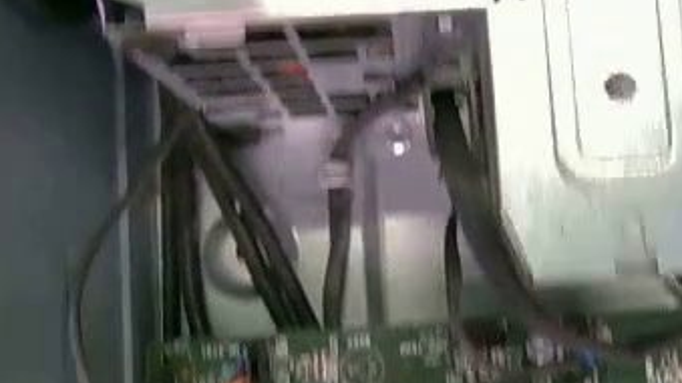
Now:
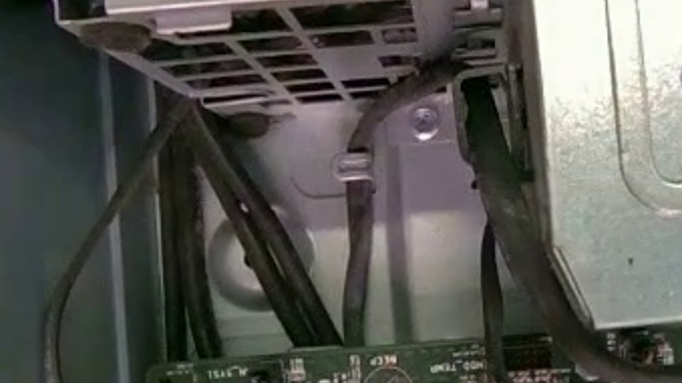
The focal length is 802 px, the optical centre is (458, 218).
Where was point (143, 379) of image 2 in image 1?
[143, 355]
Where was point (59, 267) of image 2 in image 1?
[80, 245]
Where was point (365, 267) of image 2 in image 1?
[343, 260]
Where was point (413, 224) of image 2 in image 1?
[386, 224]
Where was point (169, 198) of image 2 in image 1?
[170, 201]
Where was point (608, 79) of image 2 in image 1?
[546, 84]
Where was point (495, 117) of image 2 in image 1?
[459, 125]
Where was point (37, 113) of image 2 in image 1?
[68, 113]
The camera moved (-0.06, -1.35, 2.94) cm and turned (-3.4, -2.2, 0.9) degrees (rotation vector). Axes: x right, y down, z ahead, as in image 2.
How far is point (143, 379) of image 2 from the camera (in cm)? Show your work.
In image 1: (143, 355)
Lens distortion: small
With the camera's turn undone = (143, 355) rotated by (3.4, 2.2, -0.9) degrees = (182, 309)
Disparity in y = 309 − 379 = -70 px
Pixels from centre = 309 − 218 = 91 px
Depth = (focal length × move down − pixels from centre × move ahead) ÷ disparity = (802 × (-1.35) − 91 × 2.94) ÷ (-70) = (-1082.7 − 267.54) ÷ (-70) = -1350.24 ÷ (-70) = 19.3 cm
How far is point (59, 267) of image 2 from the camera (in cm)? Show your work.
In image 1: (80, 245)
Lens distortion: small
With the camera's turn undone = (80, 245) rotated by (3.4, 2.2, -0.9) degrees = (117, 203)
Disparity in y = 203 − 267 = -64 px
Pixels from centre = 203 − 218 = -15 px
Depth = (focal length × move down − pixels from centre × move ahead) ÷ disparity = (802 × (-1.35) − (-15) × 2.94) ÷ (-64) = (-1082.7 − (-44.1)) ÷ (-64) = -1038.6 ÷ (-64) = 16.2 cm
